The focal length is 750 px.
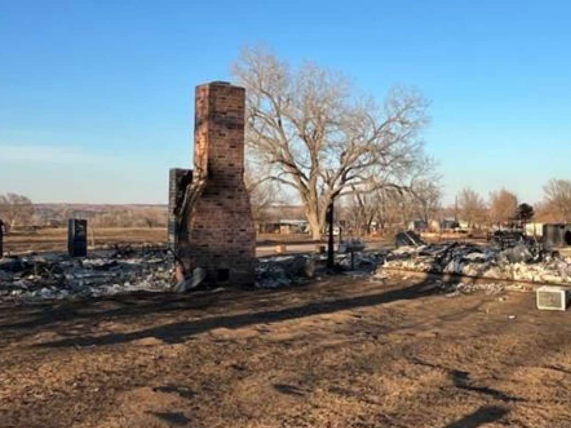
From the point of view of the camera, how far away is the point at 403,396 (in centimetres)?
640

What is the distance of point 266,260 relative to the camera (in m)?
22.2

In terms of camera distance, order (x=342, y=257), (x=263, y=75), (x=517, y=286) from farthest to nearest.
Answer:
(x=263, y=75)
(x=342, y=257)
(x=517, y=286)

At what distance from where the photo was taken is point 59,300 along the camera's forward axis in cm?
1342

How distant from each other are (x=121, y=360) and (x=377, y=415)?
123 inches

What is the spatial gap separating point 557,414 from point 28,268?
14272 millimetres

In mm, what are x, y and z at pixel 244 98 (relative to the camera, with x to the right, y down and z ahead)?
(-839, -2402, 15814)

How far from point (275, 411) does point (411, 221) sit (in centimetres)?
5239

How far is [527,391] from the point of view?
6.64 m

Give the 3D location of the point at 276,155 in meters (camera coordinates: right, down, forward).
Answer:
(-0.53, -3.76, 48.92)

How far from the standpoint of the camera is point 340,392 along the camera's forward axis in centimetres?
650

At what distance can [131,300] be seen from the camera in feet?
43.9

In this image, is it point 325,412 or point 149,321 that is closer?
point 325,412

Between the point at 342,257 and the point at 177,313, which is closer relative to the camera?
the point at 177,313

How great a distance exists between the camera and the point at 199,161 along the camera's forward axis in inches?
620

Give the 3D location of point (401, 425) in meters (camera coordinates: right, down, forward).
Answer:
(0.84, 1.54, 5.47)

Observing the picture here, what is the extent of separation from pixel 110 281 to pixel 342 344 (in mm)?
8387

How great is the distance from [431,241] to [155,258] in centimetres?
1936

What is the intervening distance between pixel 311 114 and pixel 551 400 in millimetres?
43445

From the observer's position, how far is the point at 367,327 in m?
10.4

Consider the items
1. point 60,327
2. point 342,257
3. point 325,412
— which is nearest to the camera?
point 325,412

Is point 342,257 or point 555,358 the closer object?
point 555,358

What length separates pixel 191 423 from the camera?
557 cm
